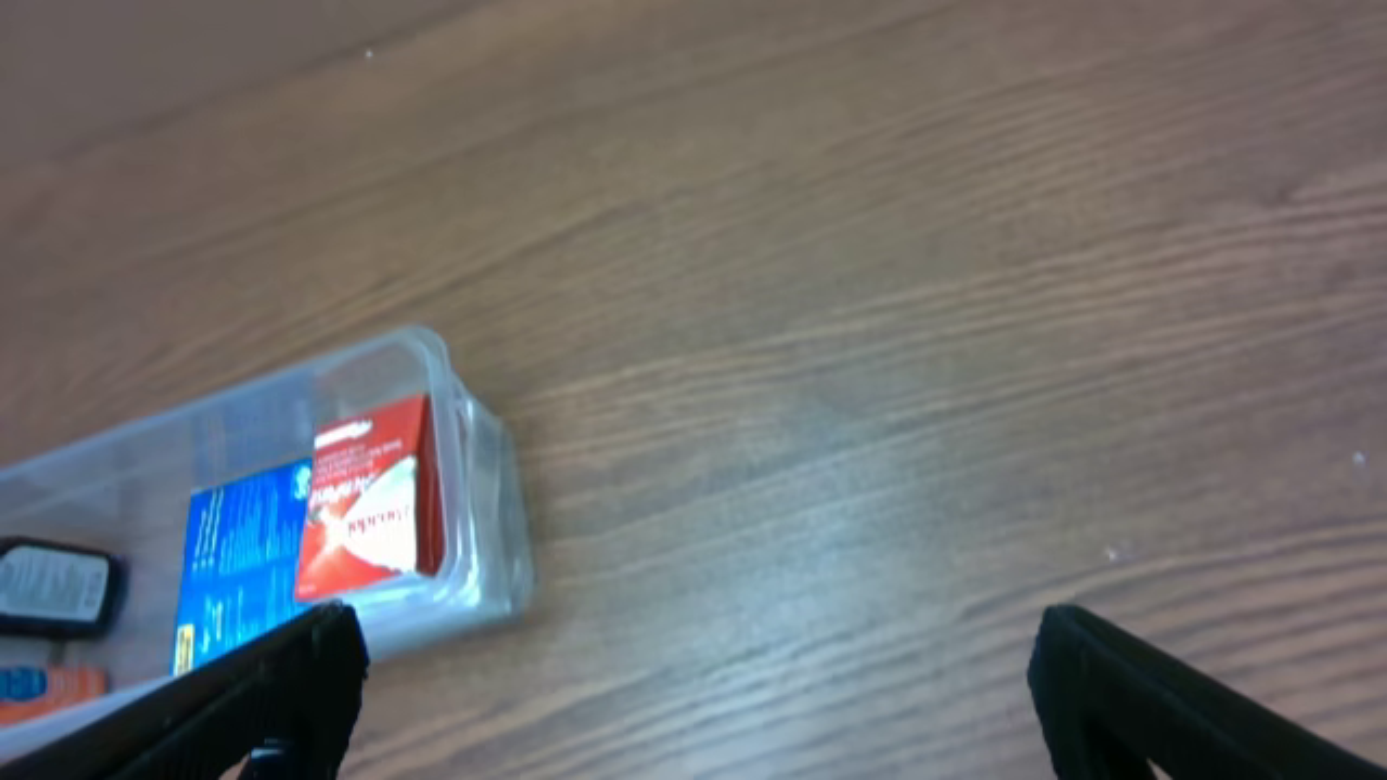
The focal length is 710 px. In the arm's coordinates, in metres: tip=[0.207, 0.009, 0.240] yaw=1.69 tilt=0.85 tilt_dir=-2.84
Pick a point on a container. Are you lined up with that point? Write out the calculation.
Container: at (98, 495)
Going straight down, the gripper lands at: (799, 673)
Offset right in the image ~ -0.371 m
Offset up in the image ~ 0.085 m
Image right, in the arm's axes = (cos(yaw), sin(yaw)) = (cos(1.69), sin(1.69)) = (-0.119, 0.993)
Image up, in the arm's axes = (-sin(yaw), cos(yaw)) = (-0.993, -0.119)
Move = offset right * image right + offset up * image up = -0.371 * (-0.119, 0.993) + 0.085 * (-0.993, -0.119) = (-0.040, -0.379) m
Target = tip + move = (0.207, 0.009) + (-0.040, -0.379) = (0.167, -0.370) m
Distance to move = sqrt((-0.040)**2 + (-0.379)**2) = 0.381 m
Lined up (within 0.02 m)? 0.381 >= 0.02, so no
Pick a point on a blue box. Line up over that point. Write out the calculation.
Blue box: at (248, 512)
Going straight down, the gripper lands at: (799, 673)
Offset right in the image ~ -0.297 m
Offset up in the image ~ 0.078 m
Image right, in the arm's axes = (cos(yaw), sin(yaw)) = (cos(1.69), sin(1.69)) = (-0.119, 0.993)
Image up, in the arm's axes = (-sin(yaw), cos(yaw)) = (-0.993, -0.119)
Move = offset right * image right + offset up * image up = -0.297 * (-0.119, 0.993) + 0.078 * (-0.993, -0.119) = (-0.042, -0.304) m
Target = tip + move = (0.207, 0.009) + (-0.042, -0.304) = (0.165, -0.295) m
Distance to move = sqrt((-0.042)**2 + (-0.304)**2) = 0.307 m
Already lined up (within 0.02 m)? 0.307 >= 0.02, so no
